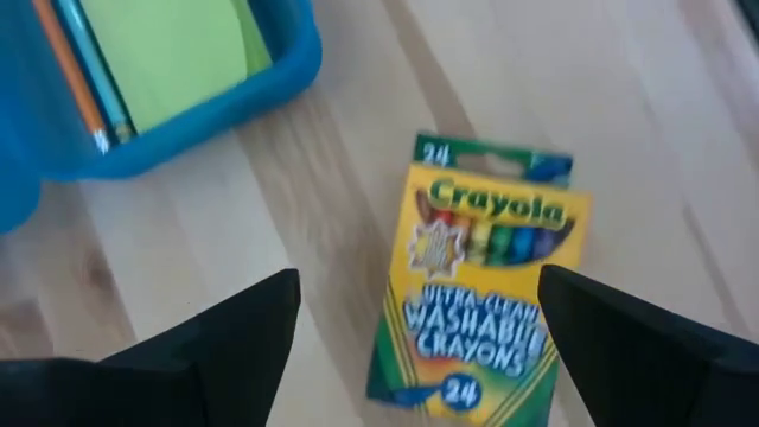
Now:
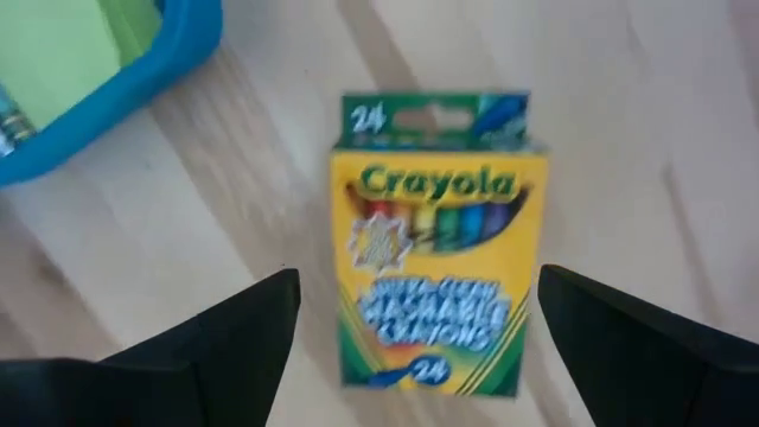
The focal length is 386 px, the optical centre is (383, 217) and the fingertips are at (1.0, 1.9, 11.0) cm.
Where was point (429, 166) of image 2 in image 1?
[490, 188]
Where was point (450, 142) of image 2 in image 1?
[507, 177]
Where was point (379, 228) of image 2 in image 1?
[440, 233]
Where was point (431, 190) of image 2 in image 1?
[490, 207]
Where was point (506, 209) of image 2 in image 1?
[554, 236]
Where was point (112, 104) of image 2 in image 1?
[225, 109]
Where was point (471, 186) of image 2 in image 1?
[525, 210]
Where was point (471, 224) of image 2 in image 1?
[521, 244]
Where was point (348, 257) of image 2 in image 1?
[405, 258]
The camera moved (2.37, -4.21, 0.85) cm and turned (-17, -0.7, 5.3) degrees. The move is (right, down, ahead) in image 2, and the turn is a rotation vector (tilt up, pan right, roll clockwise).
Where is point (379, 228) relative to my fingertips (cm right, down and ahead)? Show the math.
Match in image 1: (440, 233)
Lens distortion: small
Corrected for the turn = (440, 233) rotated by (17, 0.7, -5.3) degrees = (443, 110)
Disparity in y = 110 - 228 = -118 px
Pixels from centre = 110 - 217 = -107 px
Depth = (focal length * move down - pixels from centre * move ahead) / disparity = (386 * (-4.21) - (-107) * 0.85) / (-118) = (-1625.06 - (-90.95)) / (-118) = -1534.11 / (-118) = 13.0 cm
Right of the camera = (x - centre x) * depth / focal length = (379 - 383) * 13.0 / 386 = -0.1 cm
Down from the camera = (y - centre y) * depth / focal length = (228 - 217) * 13.0 / 386 = 0.4 cm
Offset = (right, down, depth) - fingertips = (-0.1, 0.4, 13.0) - (1.0, 1.9, 11.0) = (-1.1, -1.5, 2.0) cm
Between the fingers? no
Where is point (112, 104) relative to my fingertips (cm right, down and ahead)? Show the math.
Match in image 1: (225, 109)
Lens distortion: small
Corrected for the turn = (225, 109) rotated by (17, 0.7, -5.3) degrees = (193, -11)
Disparity in y = -11 - 104 = -115 px
Pixels from centre = -11 - 217 = -228 px
Depth = (focal length * move down - pixels from centre * move ahead) / disparity = (386 * (-4.21) - (-228) * 0.85) / (-115) = (-1625.06 - (-193.8)) / (-115) = -1431.26 / (-115) = 12.4 cm
Right of the camera = (x - centre x) * depth / focal length = (112 - 383) * 12.4 / 386 = -8.7 cm
Down from the camera = (y - centre y) * depth / focal length = (104 - 217) * 12.4 / 386 = -3.6 cm
Offset = (right, down, depth) - fingertips = (-8.7, -3.6, 12.4) - (1.0, 1.9, 11.0) = (-9.7, -5.5, 1.4) cm
Between the fingers? no
